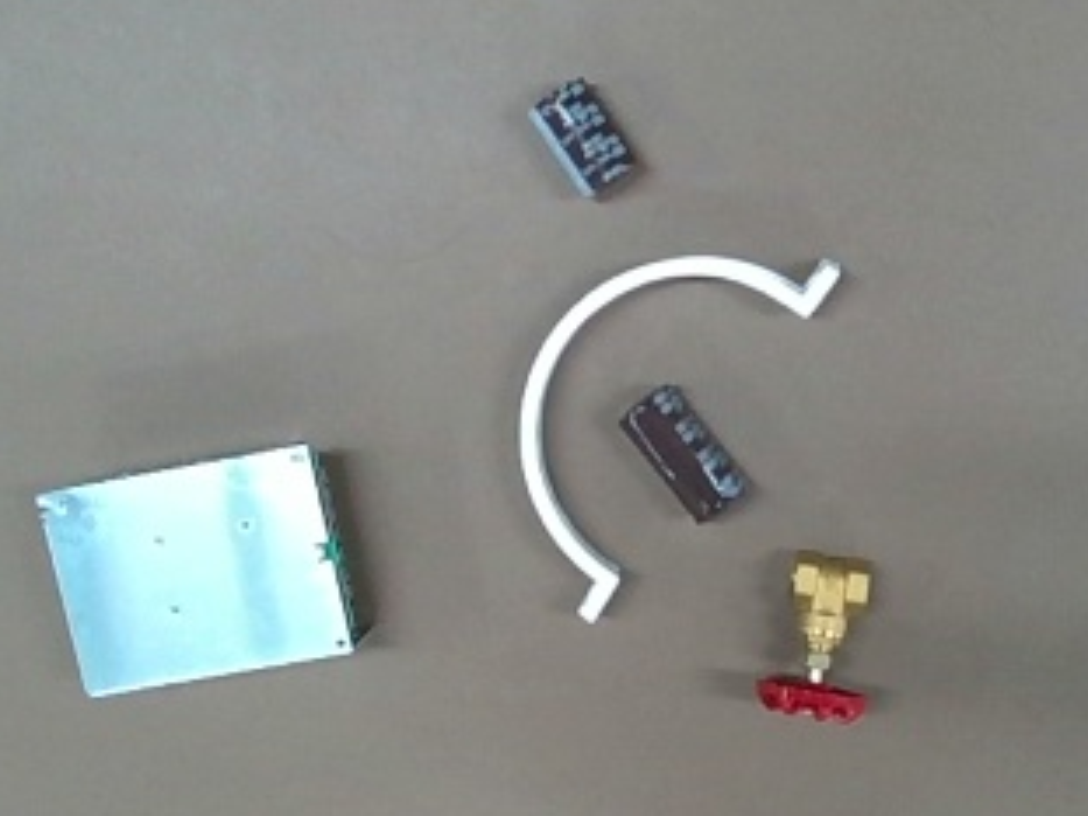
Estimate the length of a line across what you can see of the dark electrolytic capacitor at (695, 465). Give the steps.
Real size ≈ 6.1 cm
Edge pixels: (644, 401), (727, 505)
Size in the image = √((727 − 644)² + (505 − 401)²) = 133 px
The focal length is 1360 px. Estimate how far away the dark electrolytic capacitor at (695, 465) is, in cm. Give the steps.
Distance from the camera = focal length × real size ÷ size in the image = 1360 × 6.1 ÷ 133 = 62.4 cm
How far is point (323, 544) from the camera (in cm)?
61.7
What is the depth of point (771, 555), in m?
0.65
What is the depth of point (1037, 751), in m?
0.66
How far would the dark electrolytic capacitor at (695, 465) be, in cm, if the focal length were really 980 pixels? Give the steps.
Distance from the camera = focal length × real size ÷ size in the image = 980 × 6.1 ÷ 133 = 44.9 cm
